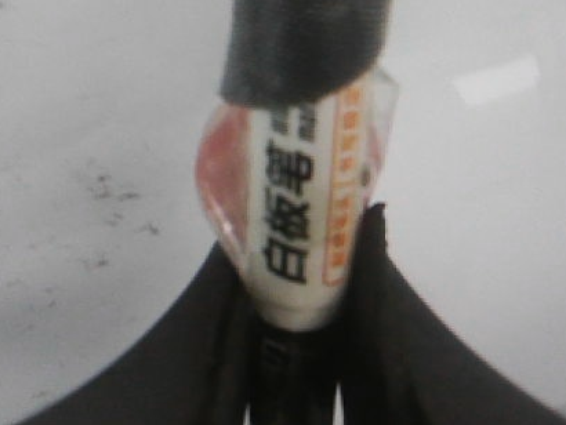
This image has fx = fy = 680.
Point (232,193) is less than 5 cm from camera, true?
no
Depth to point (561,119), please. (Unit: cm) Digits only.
22.5
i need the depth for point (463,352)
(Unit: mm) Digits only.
87
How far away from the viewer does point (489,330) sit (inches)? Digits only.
11.9
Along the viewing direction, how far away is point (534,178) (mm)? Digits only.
243
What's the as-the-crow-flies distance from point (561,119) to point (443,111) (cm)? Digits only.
4.3
